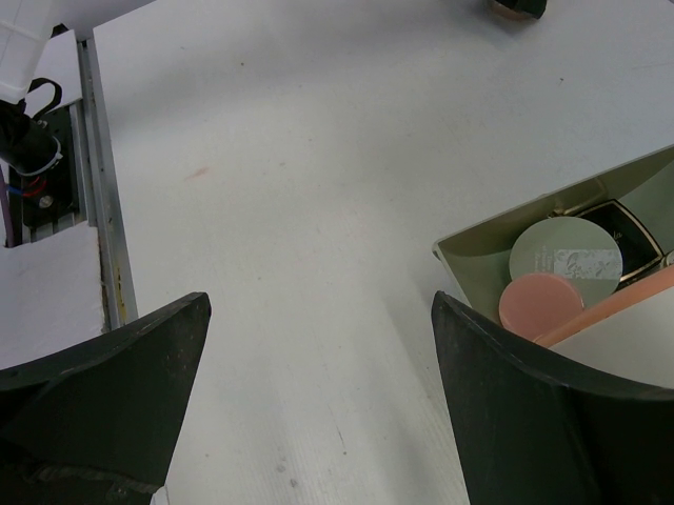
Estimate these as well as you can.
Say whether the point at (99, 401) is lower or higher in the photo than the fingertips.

lower

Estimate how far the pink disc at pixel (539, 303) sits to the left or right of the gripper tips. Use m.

right: 0.154

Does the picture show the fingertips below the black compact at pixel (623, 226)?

yes

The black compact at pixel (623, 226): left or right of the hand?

right

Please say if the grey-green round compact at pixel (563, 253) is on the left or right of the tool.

right

